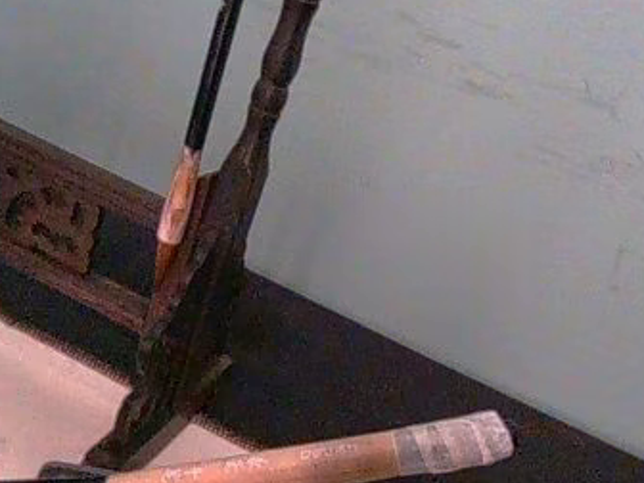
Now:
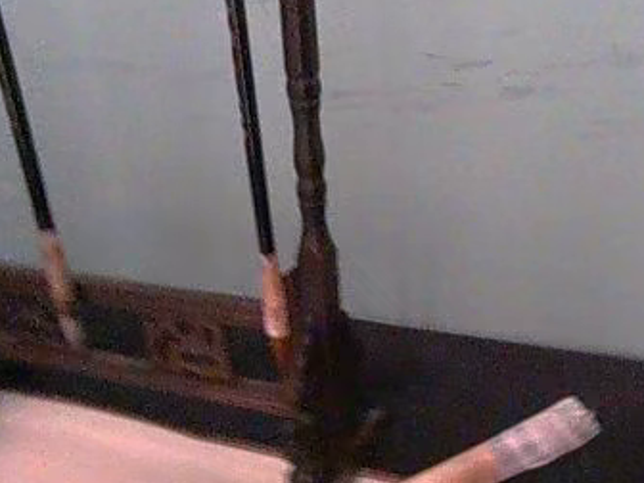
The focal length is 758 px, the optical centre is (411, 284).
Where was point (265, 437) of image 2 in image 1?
[98, 349]
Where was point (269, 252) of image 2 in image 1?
[195, 146]
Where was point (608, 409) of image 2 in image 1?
hidden
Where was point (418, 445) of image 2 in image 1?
[259, 406]
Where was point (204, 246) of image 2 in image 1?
[75, 116]
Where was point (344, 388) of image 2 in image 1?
[213, 323]
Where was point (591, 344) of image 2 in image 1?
[449, 356]
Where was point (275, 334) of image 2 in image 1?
[165, 239]
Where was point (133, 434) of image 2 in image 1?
out of view
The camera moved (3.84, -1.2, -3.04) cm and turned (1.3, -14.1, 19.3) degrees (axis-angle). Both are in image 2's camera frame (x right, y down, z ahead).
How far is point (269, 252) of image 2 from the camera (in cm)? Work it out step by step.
Match in image 1: (195, 146)
Lens distortion: small
With the camera's turn undone = (195, 146) rotated by (-1.3, 14.1, -19.3) degrees = (355, 214)
Shift in x = 355 − 269 = 86 px
Pixels from centre = 355 − 411 = -56 px
Depth = (focal length × move right − pixels from centre × move ahead) / shift = (758 × 3.84 − (-56) × (-3.04)) / 86 = (2910.72 − 170.24) / 86 = 2740.48 / 86 = 31.9 cm
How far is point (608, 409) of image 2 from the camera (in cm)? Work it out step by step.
Match in image 1: hidden, so can't triangulate
Depth ≈ 43.0 cm
